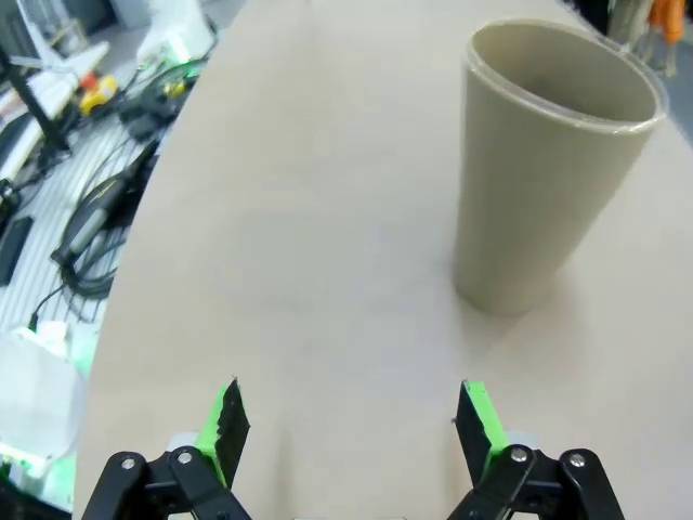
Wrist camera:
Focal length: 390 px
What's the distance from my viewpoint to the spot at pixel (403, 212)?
29.0 cm

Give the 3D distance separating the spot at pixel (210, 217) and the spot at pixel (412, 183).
16.8 cm

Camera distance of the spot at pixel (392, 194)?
30.1 cm

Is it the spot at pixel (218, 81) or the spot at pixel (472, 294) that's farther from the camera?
The spot at pixel (218, 81)

